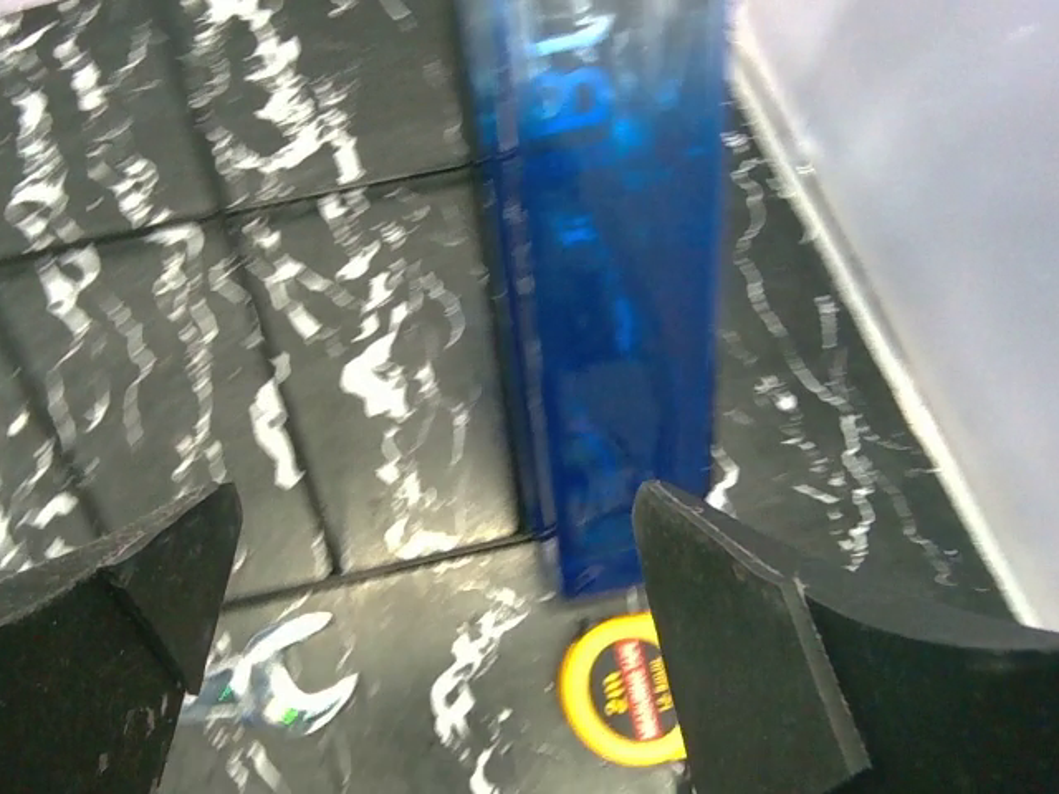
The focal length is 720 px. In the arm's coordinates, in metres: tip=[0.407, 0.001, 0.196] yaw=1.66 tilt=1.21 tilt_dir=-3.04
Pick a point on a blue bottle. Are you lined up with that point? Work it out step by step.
Blue bottle: pixel (596, 73)
Going straight down, the gripper lands at: (451, 580)
Offset right in the image ≈ 0.042 m
Offset up in the image ≈ 0.107 m
Image right, in the arm's axes = (cos(yaw), sin(yaw)) = (cos(1.66), sin(1.66)) = (-0.089, 0.996)
Image up, in the arm's axes = (-sin(yaw), cos(yaw)) = (-0.996, -0.089)
Move = offset right × image right + offset up × image up = 0.042 × (-0.089, 0.996) + 0.107 × (-0.996, -0.089) = (-0.110, 0.032) m
Goal = tip + move = (0.407, 0.001) + (-0.110, 0.032) = (0.297, 0.033) m
Distance to move = √((-0.110)² + 0.032²) = 0.115 m
Lined up (within 0.02 m)? 0.115 ≥ 0.02, so no
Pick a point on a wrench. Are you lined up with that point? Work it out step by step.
Wrench: pixel (250, 693)
Going straight down, the gripper lands at: (451, 580)
Offset right in the image ≈ -0.085 m
Offset up in the image ≈ -0.047 m
Image right, in the arm's axes = (cos(yaw), sin(yaw)) = (cos(1.66), sin(1.66)) = (-0.089, 0.996)
Image up, in the arm's axes = (-sin(yaw), cos(yaw)) = (-0.996, -0.089)
Move = offset right × image right + offset up × image up = -0.085 × (-0.089, 0.996) + (-0.047) × (-0.996, -0.089) = (0.054, -0.080) m
Goal = tip + move = (0.407, 0.001) + (0.054, -0.080) = (0.461, -0.079) m
Distance to move = √(0.054² + (-0.080)²) = 0.097 m
Lined up (within 0.02 m)? 0.097 ≥ 0.02, so no
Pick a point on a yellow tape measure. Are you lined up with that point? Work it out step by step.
Yellow tape measure: pixel (616, 695)
Going straight down, the gripper lands at: (451, 580)
Offset right in the image ≈ 0.065 m
Offset up in the image ≈ -0.048 m
Image right, in the arm's axes = (cos(yaw), sin(yaw)) = (cos(1.66), sin(1.66)) = (-0.089, 0.996)
Image up, in the arm's axes = (-sin(yaw), cos(yaw)) = (-0.996, -0.089)
Move = offset right × image right + offset up × image up = 0.065 × (-0.089, 0.996) + (-0.048) × (-0.996, -0.089) = (0.042, 0.069) m
Goal = tip + move = (0.407, 0.001) + (0.042, 0.069) = (0.449, 0.070) m
Distance to move = √(0.042² + 0.069²) = 0.081 m
Lined up (within 0.02 m)? 0.081 ≥ 0.02, so no
